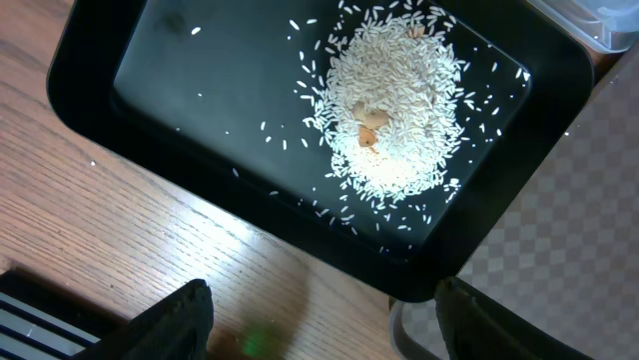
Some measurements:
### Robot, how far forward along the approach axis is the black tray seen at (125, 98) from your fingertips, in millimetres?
146 millimetres

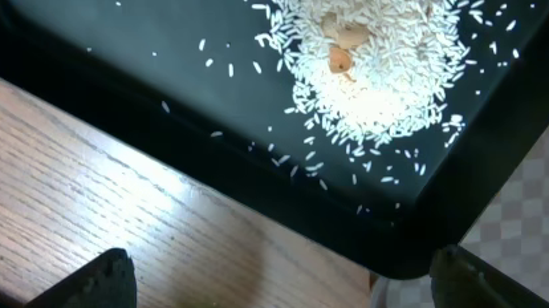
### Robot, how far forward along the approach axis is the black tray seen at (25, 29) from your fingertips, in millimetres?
144 millimetres

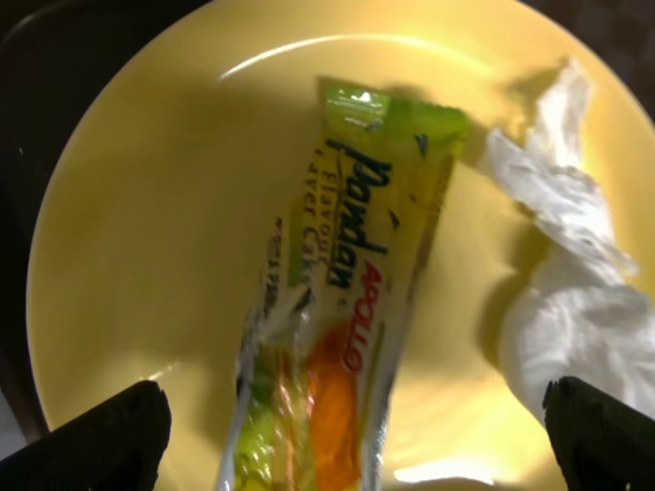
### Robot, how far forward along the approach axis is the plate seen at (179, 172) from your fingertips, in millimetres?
61 millimetres

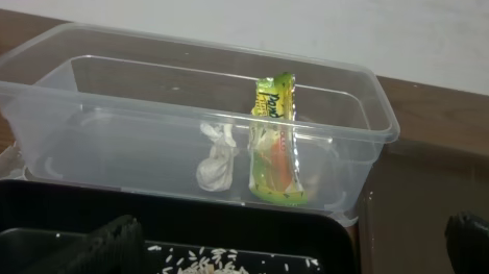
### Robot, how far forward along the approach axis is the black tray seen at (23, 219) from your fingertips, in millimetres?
119 millimetres

